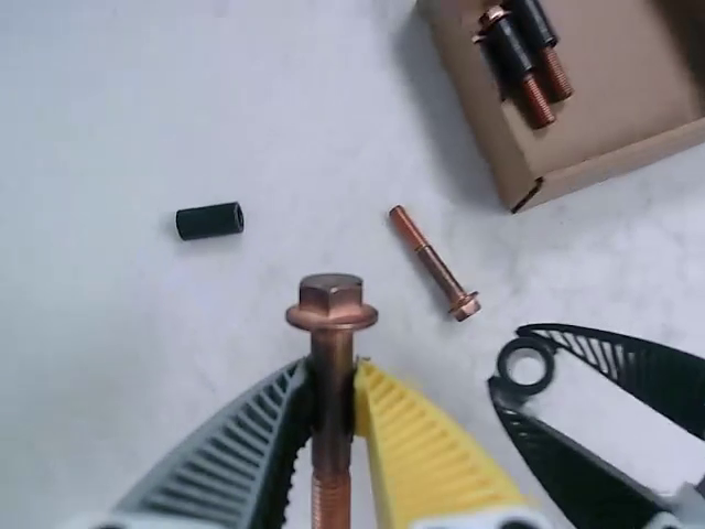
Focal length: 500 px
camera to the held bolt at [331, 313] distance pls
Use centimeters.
10.9 centimeters
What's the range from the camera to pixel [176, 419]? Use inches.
10.7 inches
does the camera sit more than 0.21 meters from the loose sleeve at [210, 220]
yes
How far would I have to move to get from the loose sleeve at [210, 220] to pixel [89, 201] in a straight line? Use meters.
0.078 meters
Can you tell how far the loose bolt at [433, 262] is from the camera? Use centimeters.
26.7 centimeters
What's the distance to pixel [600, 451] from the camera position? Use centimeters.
26.1 centimeters
